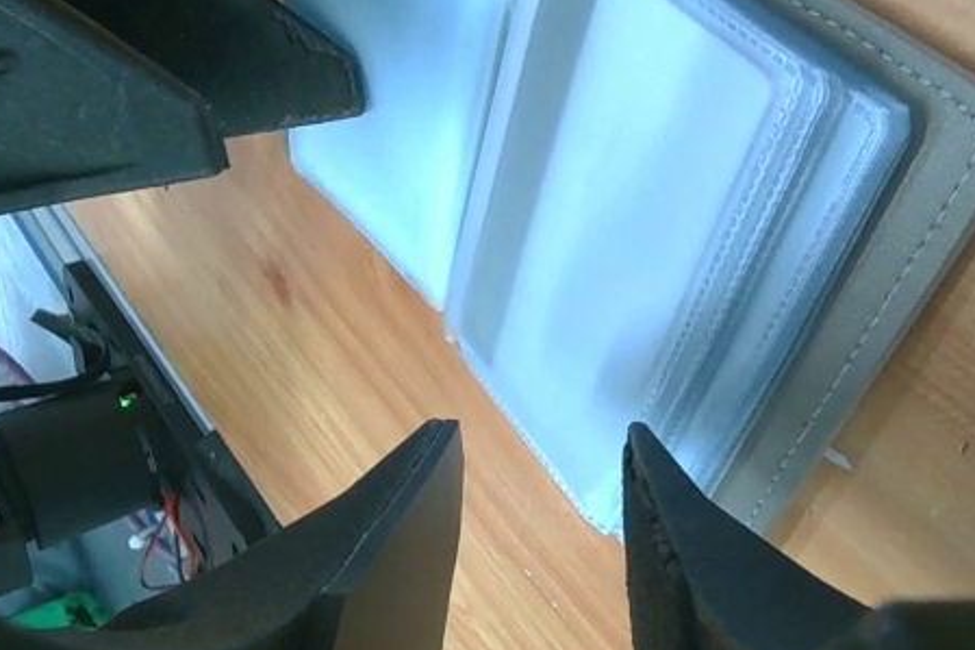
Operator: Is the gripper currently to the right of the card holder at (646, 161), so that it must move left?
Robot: No
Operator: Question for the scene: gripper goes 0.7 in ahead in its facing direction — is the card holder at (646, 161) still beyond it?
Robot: Yes
